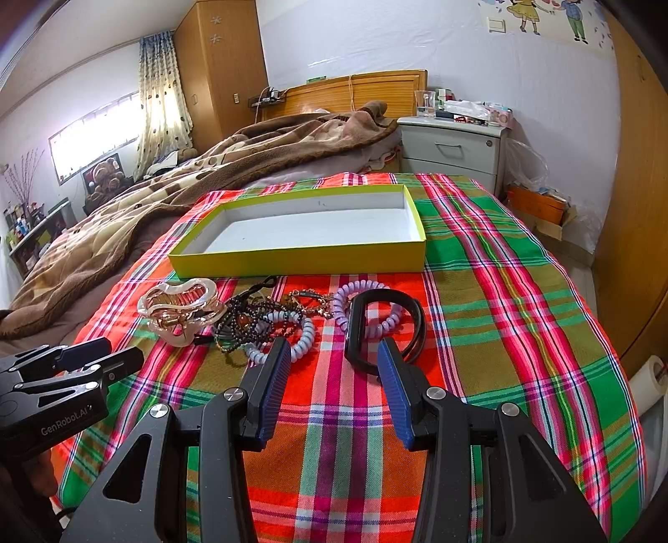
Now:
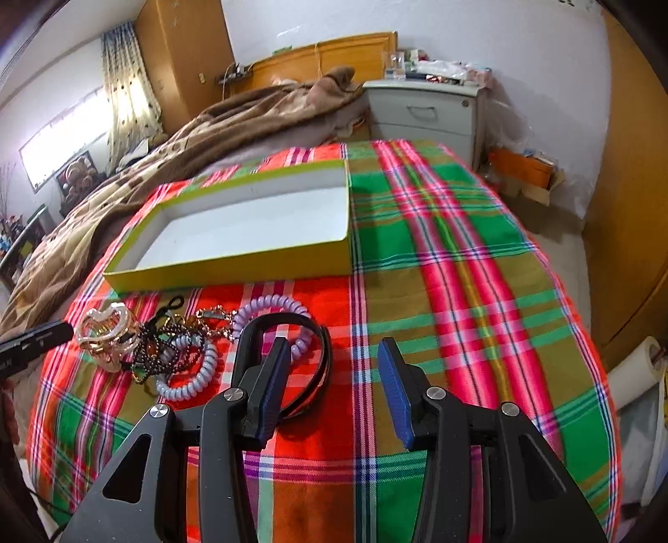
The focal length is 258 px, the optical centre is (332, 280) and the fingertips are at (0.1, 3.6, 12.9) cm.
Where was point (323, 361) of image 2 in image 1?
[418, 326]
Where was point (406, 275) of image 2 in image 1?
[463, 274]
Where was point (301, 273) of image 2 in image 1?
[382, 268]
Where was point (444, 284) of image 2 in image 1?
[492, 281]
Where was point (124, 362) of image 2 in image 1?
[200, 336]
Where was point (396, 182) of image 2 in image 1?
[443, 208]
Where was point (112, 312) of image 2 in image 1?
[193, 285]
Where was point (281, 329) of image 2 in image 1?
[373, 308]
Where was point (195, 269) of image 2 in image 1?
[276, 257]
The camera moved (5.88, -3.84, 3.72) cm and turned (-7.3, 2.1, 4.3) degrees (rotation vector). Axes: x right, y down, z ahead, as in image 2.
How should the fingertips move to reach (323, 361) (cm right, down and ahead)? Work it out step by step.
In image 1: (418, 326)
Lens distortion: too large to triangulate
Depth by eye ~ 13.4 cm
Right of the camera ~ -0.5 cm
Down from the camera ~ 4.4 cm
Offset = (right, down, depth) - fingertips = (-0.5, 4.4, 13.4) - (0.1, 3.6, 12.9) = (-0.6, 0.8, 0.5) cm
Would closing now pinch that exact spot? yes
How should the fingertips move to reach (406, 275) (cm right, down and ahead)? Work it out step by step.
In image 1: (463, 274)
Lens distortion: too large to triangulate
Depth by eye ~ 18.1 cm
Right of the camera = (x - centre x) * depth / focal length = (406 - 332) * 18.1 / 258 = 5.2 cm
Down from the camera = (y - centre y) * depth / focal length = (275 - 280) * 18.1 / 258 = -0.4 cm
Offset = (right, down, depth) - fingertips = (5.2, -0.4, 18.1) - (0.1, 3.6, 12.9) = (5.1, -4.0, 5.2) cm
Would closing now pinch that exact spot? no
